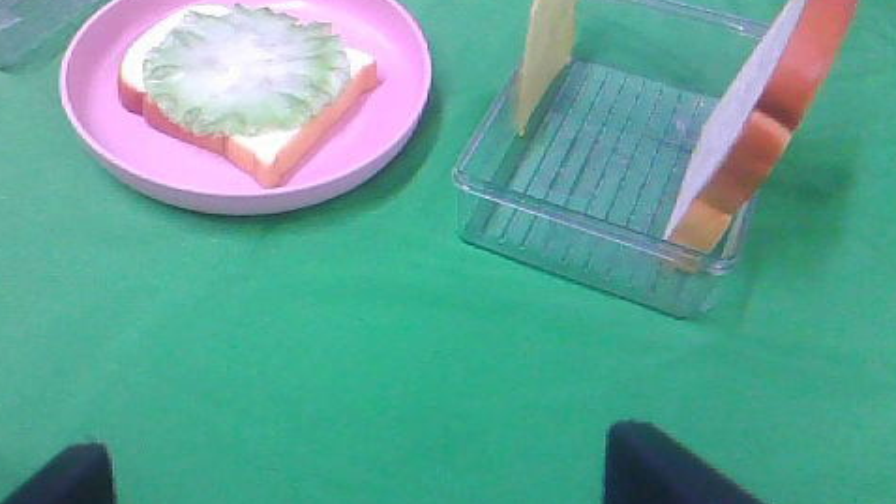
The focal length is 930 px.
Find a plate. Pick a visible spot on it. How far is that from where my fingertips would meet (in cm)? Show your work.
Where the fingertips would meet: at (349, 498), depth ≈ 12.0 cm
Plate: at (173, 171), depth ≈ 49.9 cm
Forward = object depth − fingertip depth = 49.9 − 12.0 = 37.9 cm
Right of the fingertips ≈ -9.3 cm
Down from the fingertips ≈ -7.6 cm
Distance = √(forward² + right² + down²) = √(37.9² + (-9.3)² + (-7.6)²) = 39.8 cm
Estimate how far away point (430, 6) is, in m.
0.609
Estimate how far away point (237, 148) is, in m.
0.494
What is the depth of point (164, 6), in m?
0.582
